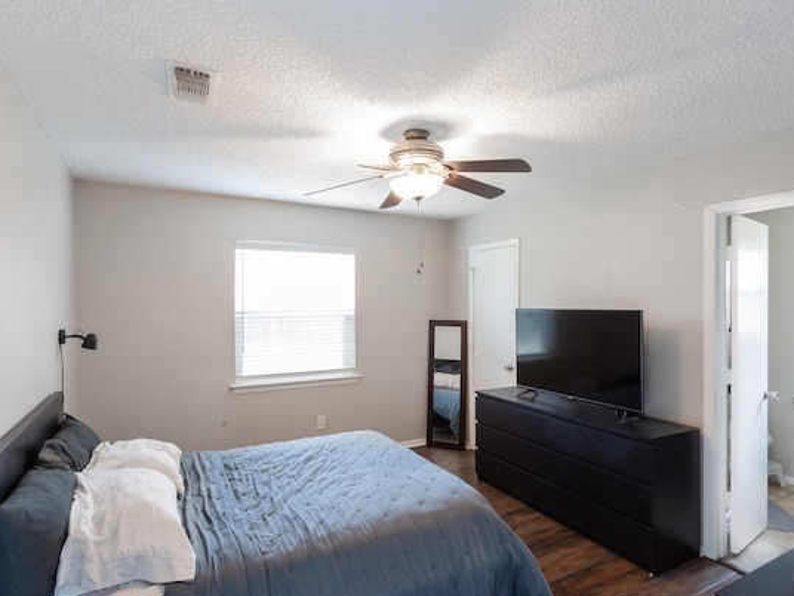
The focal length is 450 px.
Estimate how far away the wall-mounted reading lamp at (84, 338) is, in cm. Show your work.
Opposite edges: (57, 337), (97, 342)
True size ≈ 25.9 cm
Size in pixels = sqrt((97 - 57)^2 + (342 - 337)^2) = 40 px
Distance from the camera = focal length * true size / size in pixels = 450 * 25.9 / 40 = 291.4 cm
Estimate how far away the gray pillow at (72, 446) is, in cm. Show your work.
Opposite edges: (72, 416), (43, 467)
True size ≈ 28.0 cm
Size in pixels = sqrt((72 - 43)^2 + (467 - 416)^2) = 59 px
Distance from the camera = focal length * true size / size in pixels = 450 * 28.0 / 59 = 213.6 cm
